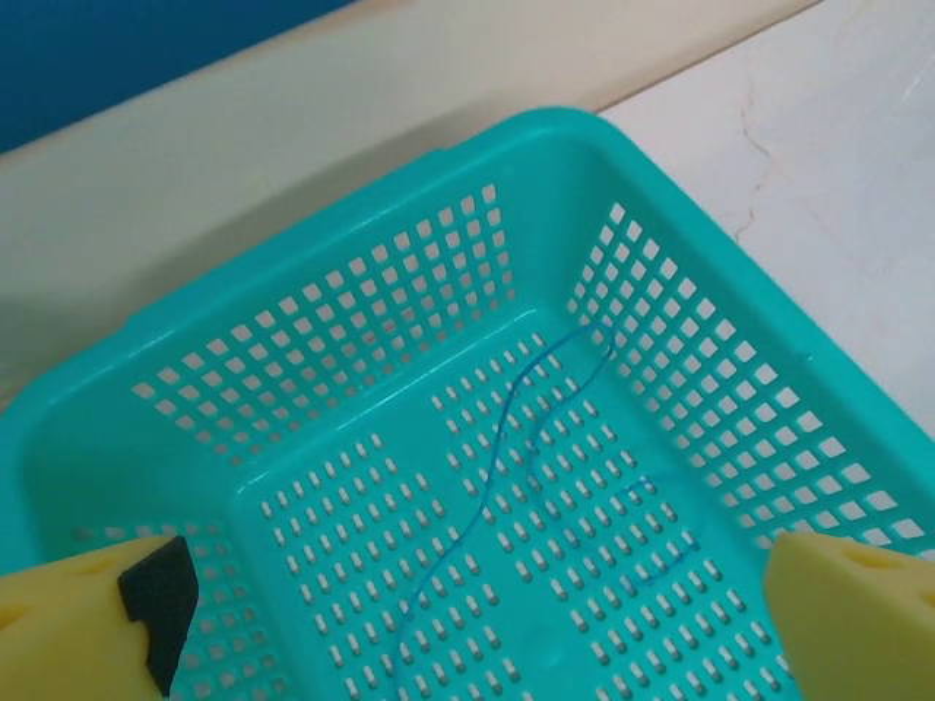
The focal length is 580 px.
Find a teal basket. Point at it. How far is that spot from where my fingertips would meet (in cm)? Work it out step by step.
Where the fingertips would meet: pixel (477, 563), depth ≈ 9.4 cm
Teal basket: pixel (294, 415), depth ≈ 27.1 cm
Forward = object depth − fingertip depth = 27.1 − 9.4 = 17.7 cm
Right of the fingertips ≈ -8.4 cm
Down from the fingertips ≈ -0.4 cm
Total distance = √(forward² + right² + down²) = √(17.7² + (-8.4)² + (-0.4)²) = 19.6 cm
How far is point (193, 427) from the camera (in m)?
0.24
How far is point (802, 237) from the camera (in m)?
0.32
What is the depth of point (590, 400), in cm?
28.5
